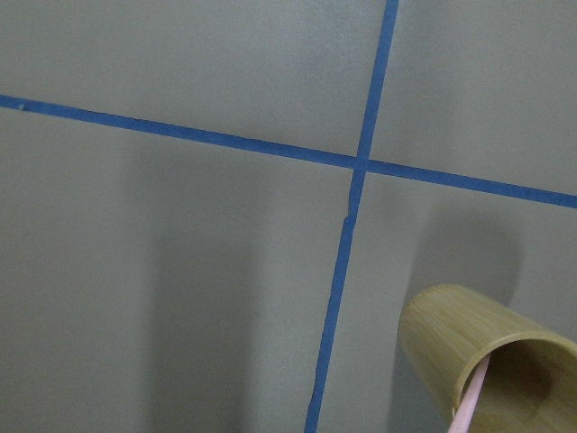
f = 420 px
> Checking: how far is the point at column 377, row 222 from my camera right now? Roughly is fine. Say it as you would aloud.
Thirty-four centimetres.
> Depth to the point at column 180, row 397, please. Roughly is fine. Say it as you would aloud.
Thirty-five centimetres.
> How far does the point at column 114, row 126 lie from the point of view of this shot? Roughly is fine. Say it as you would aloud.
Thirty-three centimetres.
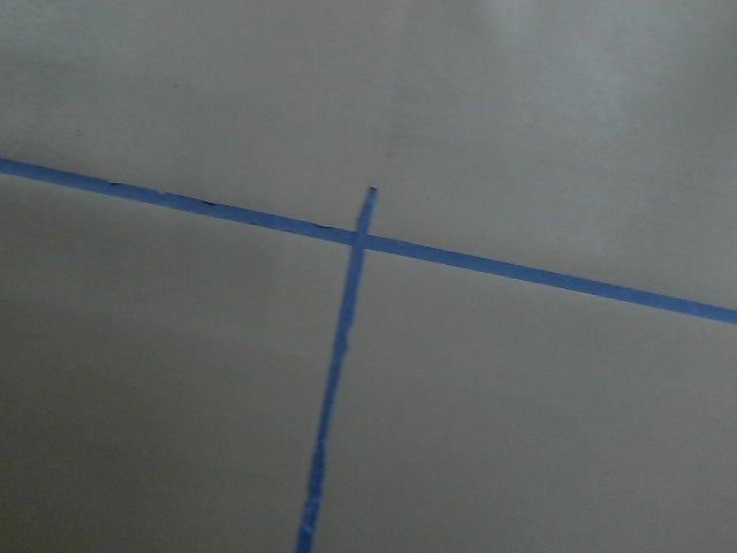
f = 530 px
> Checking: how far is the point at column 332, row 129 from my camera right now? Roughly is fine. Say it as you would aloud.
Thirty-seven centimetres.
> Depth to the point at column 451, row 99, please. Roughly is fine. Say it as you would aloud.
Thirty-eight centimetres.
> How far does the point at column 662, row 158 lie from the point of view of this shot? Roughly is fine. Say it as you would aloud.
Thirty-nine centimetres.
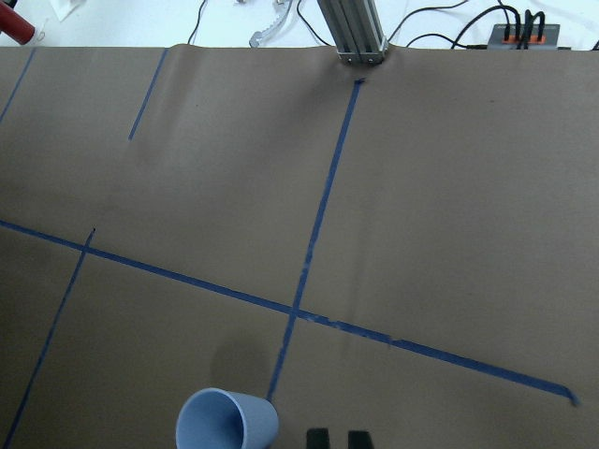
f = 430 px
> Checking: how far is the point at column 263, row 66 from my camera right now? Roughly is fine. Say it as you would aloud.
Sixty-eight centimetres.
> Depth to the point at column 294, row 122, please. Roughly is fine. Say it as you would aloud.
Sixty-two centimetres.
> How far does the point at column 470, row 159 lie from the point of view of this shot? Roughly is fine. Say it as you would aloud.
Fifty-three centimetres.
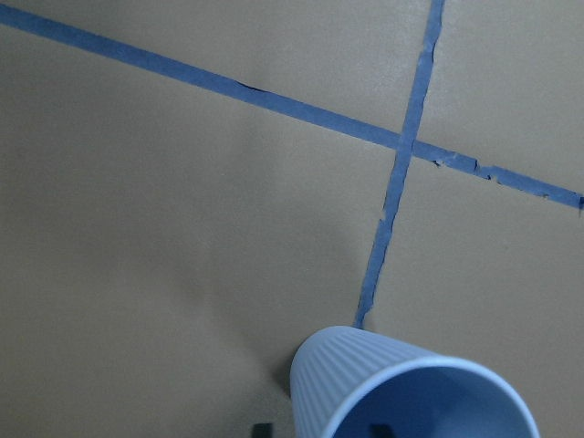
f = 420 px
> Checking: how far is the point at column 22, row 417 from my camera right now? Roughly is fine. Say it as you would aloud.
Twenty-one centimetres.
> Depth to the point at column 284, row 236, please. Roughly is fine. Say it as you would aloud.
Twenty-four centimetres.
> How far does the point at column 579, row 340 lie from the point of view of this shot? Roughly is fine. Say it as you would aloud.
Twenty-seven centimetres.
